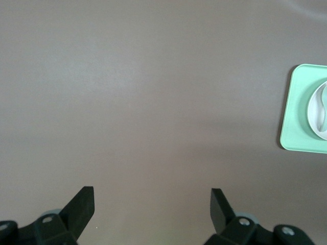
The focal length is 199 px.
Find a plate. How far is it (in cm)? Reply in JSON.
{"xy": [318, 102], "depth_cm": 58.3}
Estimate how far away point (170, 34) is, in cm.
58.1
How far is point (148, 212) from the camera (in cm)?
66.1
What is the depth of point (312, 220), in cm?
66.4
